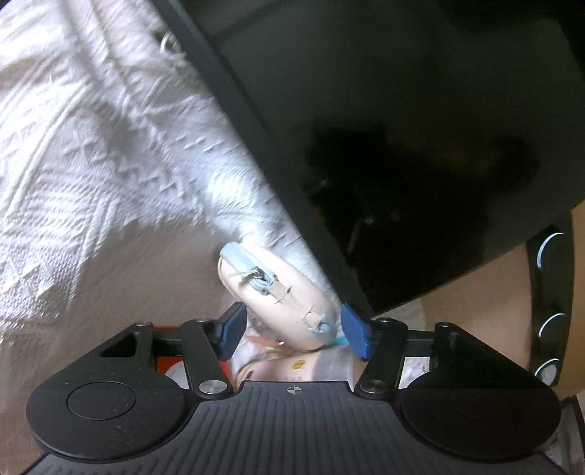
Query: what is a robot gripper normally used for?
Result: it's used for grabbing, holding and moving things.
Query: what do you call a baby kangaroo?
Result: a joey
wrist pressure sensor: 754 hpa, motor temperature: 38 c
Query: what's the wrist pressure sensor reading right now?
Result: the wrist pressure sensor reads 754 hpa.
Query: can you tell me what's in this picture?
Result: a black gripper is reaching towards a cluster of small items, including a pale rounded one with light blue bits, next to a big dark glossy panel and a rough pale wall.
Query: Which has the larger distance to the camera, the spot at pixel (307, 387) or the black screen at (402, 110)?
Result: The black screen at (402, 110)
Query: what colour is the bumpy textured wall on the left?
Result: white or light grey
